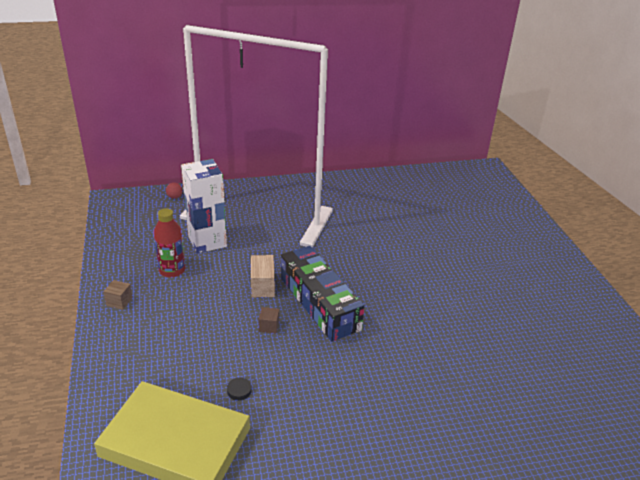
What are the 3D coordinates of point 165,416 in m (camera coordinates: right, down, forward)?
(-0.248, 0.284, 1.060)

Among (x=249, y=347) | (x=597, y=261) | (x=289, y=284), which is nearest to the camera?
(x=249, y=347)

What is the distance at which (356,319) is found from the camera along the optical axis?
1258 mm

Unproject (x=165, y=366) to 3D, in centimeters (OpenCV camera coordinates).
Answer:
(-27.9, 22.9, 119.1)

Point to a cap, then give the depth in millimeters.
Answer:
[239, 389], 1140 millimeters

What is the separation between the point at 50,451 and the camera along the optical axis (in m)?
2.048

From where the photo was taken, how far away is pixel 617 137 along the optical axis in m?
3.306

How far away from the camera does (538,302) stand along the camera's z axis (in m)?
1.373

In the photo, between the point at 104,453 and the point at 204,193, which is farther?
the point at 204,193

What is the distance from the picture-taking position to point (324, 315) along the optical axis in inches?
49.24

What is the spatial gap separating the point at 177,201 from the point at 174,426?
0.713 metres

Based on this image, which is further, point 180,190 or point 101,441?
point 180,190

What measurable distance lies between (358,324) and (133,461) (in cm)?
47.9

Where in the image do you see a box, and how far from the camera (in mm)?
[204,205], 1399 mm

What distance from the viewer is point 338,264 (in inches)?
57.09

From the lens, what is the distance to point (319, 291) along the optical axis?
4.174ft

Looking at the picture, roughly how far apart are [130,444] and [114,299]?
36.3cm

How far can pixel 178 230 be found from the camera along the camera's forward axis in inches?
53.05

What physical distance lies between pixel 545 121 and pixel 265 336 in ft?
9.935
